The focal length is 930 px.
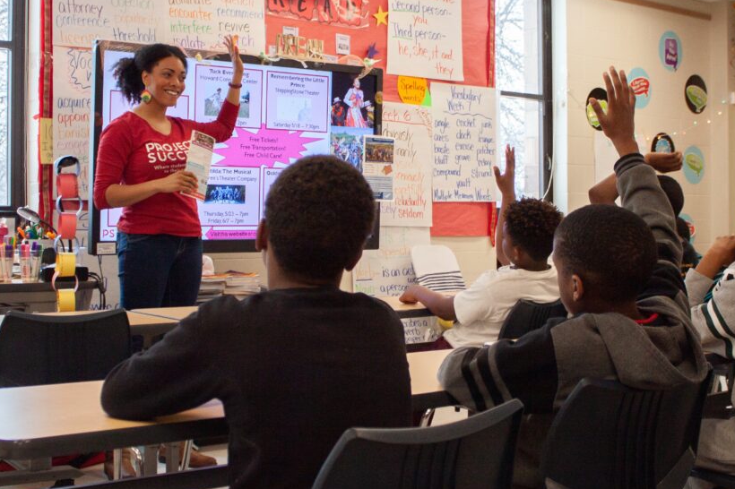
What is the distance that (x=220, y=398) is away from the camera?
1326mm

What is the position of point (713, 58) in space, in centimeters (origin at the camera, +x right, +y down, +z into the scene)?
(285, -153, 773)

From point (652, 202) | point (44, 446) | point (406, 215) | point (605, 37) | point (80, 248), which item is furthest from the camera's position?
point (605, 37)

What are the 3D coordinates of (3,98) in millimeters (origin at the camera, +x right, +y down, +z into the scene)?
(-1785, -714, 4549)

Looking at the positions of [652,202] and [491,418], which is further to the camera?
[652,202]

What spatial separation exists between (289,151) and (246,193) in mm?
351

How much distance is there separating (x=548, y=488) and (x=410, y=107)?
4.30 meters

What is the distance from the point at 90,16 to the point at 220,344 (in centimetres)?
364

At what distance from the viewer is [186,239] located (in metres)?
3.60

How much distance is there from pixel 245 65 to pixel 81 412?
3589 mm

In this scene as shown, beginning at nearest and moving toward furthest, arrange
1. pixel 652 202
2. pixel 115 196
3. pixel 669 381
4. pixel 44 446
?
1. pixel 44 446
2. pixel 669 381
3. pixel 652 202
4. pixel 115 196

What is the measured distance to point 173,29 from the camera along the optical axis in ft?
15.8

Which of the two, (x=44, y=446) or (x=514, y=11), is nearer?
(x=44, y=446)

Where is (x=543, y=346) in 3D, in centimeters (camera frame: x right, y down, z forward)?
(31, 18, 163)

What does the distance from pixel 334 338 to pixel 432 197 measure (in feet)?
15.1

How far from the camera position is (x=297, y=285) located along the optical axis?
1.43m

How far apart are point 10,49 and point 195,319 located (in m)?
3.72

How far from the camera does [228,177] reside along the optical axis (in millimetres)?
4777

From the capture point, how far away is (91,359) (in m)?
2.54

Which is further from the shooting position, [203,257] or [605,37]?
[605,37]

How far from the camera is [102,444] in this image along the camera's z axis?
1.33 meters

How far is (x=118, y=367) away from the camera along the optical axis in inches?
55.9

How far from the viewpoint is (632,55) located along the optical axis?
280 inches
